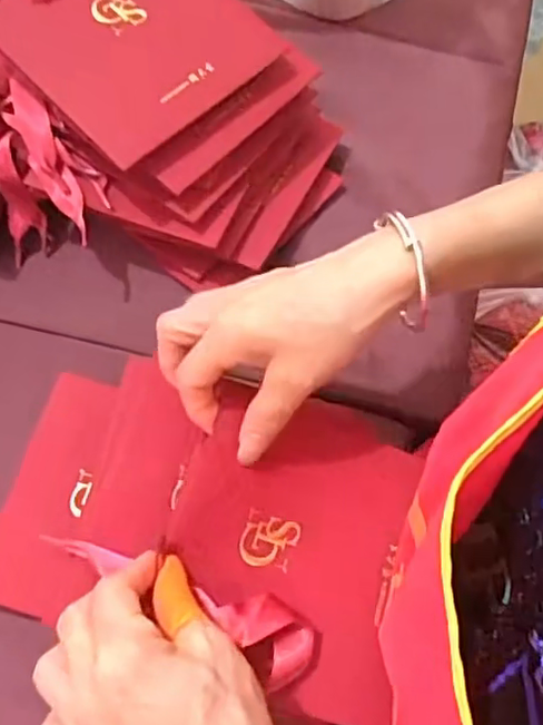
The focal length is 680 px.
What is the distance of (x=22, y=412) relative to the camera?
473 mm

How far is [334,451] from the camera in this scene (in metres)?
0.376

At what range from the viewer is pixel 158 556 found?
335 mm

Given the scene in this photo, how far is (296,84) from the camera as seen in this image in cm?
44.6

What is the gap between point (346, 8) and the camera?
60.0 centimetres

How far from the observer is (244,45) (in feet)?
1.436

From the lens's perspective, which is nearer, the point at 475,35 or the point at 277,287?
the point at 277,287

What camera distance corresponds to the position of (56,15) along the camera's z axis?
416 millimetres

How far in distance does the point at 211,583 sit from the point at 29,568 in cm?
12.7

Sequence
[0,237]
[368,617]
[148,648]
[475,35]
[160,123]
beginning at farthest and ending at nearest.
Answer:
[475,35] > [0,237] > [160,123] > [368,617] > [148,648]

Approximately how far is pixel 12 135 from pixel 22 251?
3.27 inches

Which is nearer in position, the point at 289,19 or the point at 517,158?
the point at 289,19

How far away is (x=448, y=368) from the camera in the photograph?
0.456 m

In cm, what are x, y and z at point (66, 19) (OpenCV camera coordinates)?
(-12.6, -21.1, 41.6)

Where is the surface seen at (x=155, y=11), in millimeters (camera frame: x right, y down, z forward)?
(-73, -222, 424)

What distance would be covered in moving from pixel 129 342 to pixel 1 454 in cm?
11.1

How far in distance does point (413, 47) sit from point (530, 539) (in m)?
0.480

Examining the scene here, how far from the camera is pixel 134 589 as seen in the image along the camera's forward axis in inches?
12.08

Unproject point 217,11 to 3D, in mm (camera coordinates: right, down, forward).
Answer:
(-35, -231, 439)

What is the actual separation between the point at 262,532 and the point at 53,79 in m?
0.286

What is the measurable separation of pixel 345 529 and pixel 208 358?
0.124m

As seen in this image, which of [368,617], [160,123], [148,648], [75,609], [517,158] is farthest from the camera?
[517,158]

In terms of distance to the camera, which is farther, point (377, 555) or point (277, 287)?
point (377, 555)
